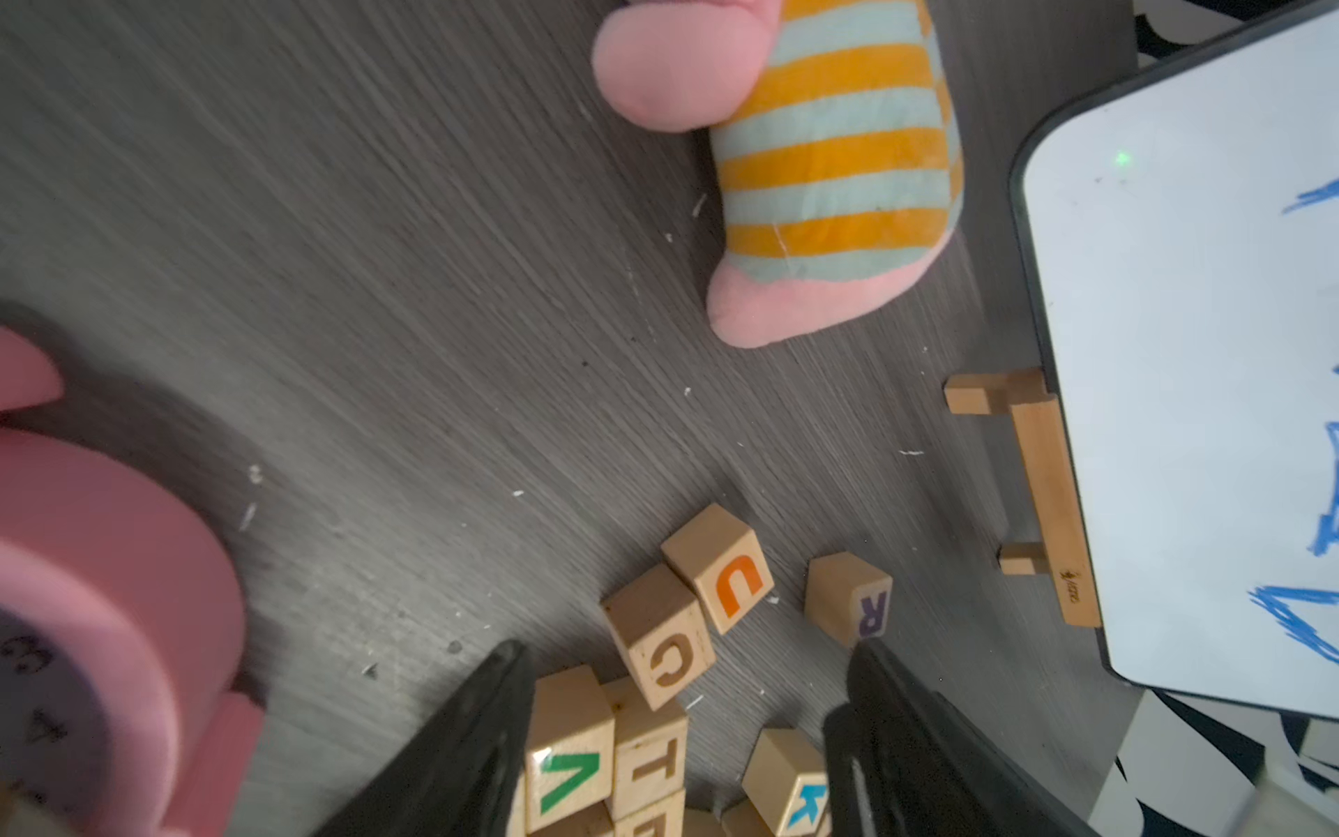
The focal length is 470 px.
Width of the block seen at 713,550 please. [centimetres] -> About 3.0 centimetres
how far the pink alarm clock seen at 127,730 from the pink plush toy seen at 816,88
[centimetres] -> About 19.6 centimetres
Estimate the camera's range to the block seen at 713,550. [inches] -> About 7.0 inches
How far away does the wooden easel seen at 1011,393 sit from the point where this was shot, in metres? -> About 0.240 metres
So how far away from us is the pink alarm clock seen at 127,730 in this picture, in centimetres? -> About 9.1 centimetres
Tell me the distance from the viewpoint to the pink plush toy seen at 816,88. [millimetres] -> About 118 millimetres
